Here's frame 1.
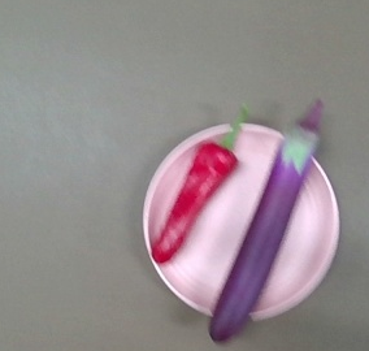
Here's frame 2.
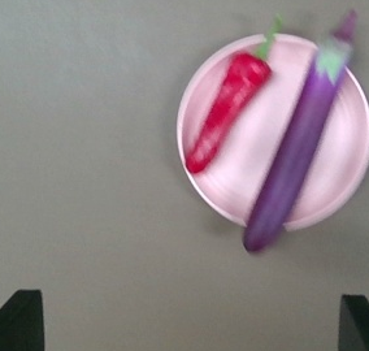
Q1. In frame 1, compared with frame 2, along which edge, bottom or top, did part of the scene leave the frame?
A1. Bottom

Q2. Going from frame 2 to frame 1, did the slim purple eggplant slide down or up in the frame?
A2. Down

